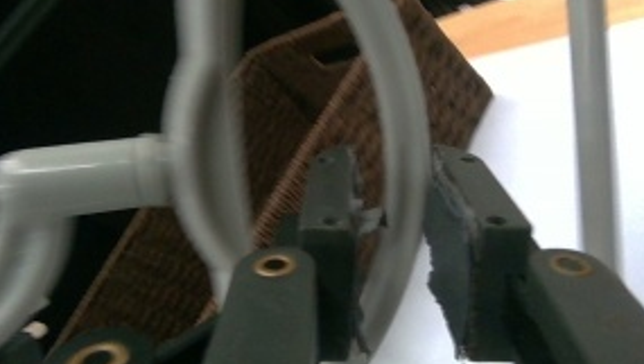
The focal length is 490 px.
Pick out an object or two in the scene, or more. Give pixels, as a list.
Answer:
- hanger [387,57]

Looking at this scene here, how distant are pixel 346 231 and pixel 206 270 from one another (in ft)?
1.560

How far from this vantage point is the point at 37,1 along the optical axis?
0.809 metres

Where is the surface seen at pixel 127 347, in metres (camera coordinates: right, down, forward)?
(-0.025, 0.021, 0.066)

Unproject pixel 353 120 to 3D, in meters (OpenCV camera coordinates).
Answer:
(0.021, -0.039, 0.313)

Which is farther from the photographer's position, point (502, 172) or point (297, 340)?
point (502, 172)

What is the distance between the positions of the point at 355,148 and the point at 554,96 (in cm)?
14.6

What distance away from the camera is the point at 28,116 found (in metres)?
0.823

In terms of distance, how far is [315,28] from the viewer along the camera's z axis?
426 millimetres

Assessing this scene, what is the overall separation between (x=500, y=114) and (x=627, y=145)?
0.106m

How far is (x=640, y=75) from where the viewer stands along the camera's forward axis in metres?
0.286

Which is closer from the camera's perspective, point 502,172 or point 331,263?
point 331,263

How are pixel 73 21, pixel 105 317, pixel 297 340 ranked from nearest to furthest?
pixel 297 340
pixel 105 317
pixel 73 21

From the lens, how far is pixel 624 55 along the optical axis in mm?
303

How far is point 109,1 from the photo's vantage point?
0.857 metres

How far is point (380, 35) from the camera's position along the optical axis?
11.0 centimetres

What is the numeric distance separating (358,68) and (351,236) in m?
0.246

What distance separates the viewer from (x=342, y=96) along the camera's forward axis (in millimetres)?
307
